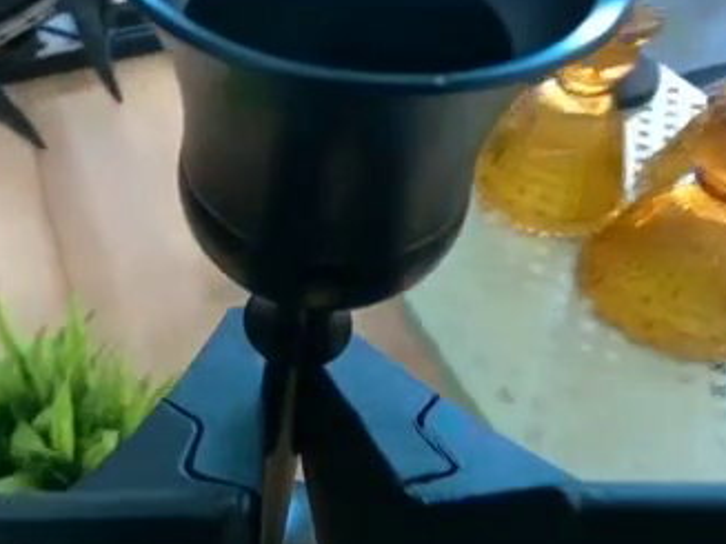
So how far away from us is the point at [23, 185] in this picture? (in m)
approximately 0.511 m
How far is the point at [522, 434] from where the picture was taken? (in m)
approximately 0.261 m
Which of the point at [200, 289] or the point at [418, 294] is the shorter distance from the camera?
the point at [418, 294]
